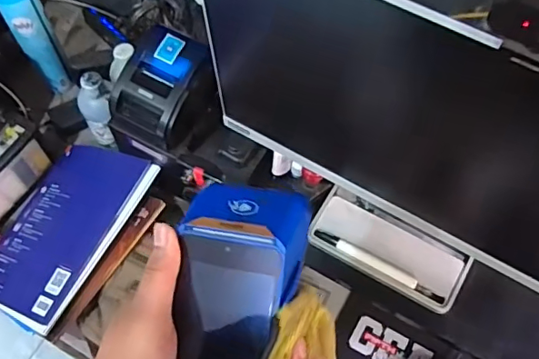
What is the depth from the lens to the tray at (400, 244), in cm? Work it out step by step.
Edges: (317, 212), (459, 288)
True span parallel to the image plane ≈ 22.8 cm
Span in pixels = √((459 - 317)² + (288 - 212)²) = 161 px
Focal length ≈ 510 px
Depth = focal length × true span / span in pixels = 510 × 22.8 / 161 = 72.2 cm
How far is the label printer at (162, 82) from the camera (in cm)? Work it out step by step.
Edges: (194, 39), (138, 142)
True span parallel to the image plane ≈ 17.4 cm
Span in pixels = √((194 - 138)² + (142 - 39)²) = 117 px
Depth = focal length × true span / span in pixels = 510 × 17.4 / 117 = 75.8 cm
